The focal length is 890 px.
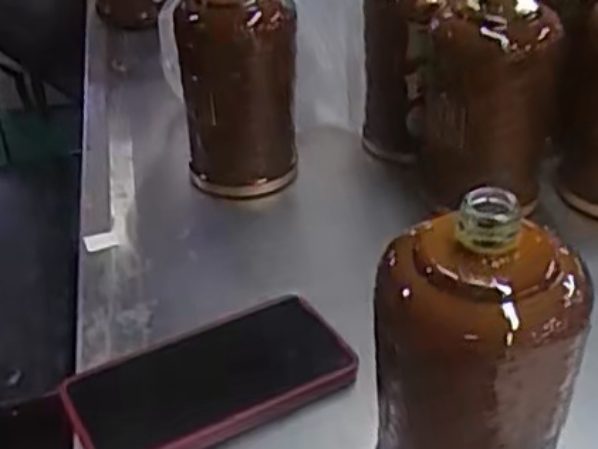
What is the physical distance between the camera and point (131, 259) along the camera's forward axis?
2.176 feet

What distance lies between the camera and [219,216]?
717 mm

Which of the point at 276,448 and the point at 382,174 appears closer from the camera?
the point at 276,448

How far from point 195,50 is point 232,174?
0.106 metres

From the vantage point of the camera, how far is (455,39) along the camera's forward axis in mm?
642

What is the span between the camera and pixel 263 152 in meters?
0.705

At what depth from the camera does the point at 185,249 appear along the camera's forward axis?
670mm

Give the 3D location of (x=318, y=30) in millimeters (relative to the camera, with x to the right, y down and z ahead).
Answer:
(16, -156, 713)

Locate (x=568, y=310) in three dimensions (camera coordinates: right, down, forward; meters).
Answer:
(0.113, 0.036, 0.377)

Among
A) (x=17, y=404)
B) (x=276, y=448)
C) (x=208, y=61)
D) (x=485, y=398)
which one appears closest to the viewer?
(x=485, y=398)

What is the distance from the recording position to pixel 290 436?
1.672ft

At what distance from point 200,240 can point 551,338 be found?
34.5cm

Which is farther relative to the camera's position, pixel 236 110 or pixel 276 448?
pixel 236 110

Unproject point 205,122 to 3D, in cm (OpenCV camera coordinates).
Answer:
(-7.5, -8.1, 70.3)

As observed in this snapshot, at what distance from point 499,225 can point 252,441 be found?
20.9 cm

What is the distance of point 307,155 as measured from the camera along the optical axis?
80.0cm

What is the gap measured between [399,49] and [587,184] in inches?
7.20

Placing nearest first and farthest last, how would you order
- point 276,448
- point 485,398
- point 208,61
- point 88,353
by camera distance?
point 485,398 < point 276,448 < point 88,353 < point 208,61

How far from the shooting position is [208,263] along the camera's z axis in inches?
26.17

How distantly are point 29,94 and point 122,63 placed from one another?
30.22 inches

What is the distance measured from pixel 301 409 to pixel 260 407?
2.5 cm

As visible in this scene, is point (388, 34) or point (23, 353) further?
point (23, 353)

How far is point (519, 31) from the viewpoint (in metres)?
0.617
